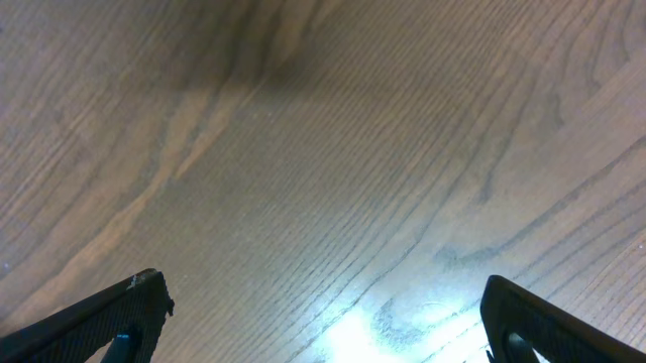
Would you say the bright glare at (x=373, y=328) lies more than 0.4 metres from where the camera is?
nope

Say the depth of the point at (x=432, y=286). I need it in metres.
roughly 0.248 metres

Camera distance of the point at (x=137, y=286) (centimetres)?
roughly 8.2 centimetres

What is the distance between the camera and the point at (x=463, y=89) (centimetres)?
roughly 23.8 centimetres

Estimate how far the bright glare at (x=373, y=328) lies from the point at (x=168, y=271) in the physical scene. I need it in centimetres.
roughly 16.5 centimetres

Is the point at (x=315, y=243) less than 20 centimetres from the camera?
nope

